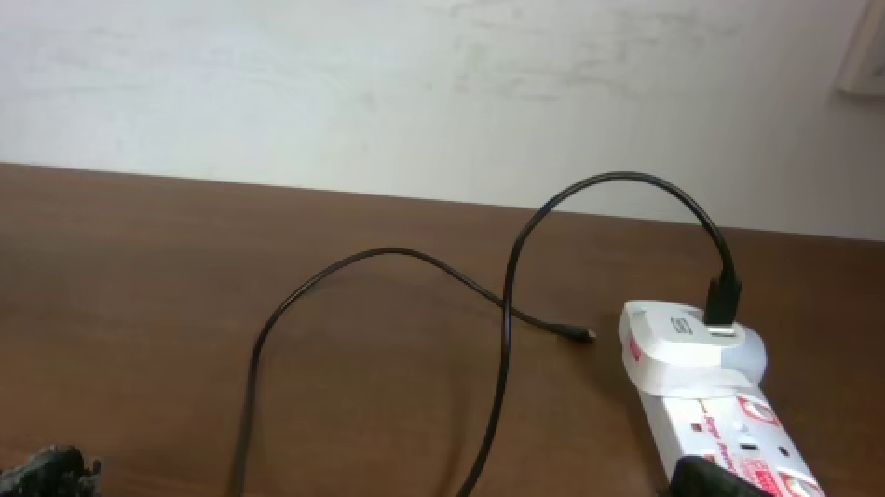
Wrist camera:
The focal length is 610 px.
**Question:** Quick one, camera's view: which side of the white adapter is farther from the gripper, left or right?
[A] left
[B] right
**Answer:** B

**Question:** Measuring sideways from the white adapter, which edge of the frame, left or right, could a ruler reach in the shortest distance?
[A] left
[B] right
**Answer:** B

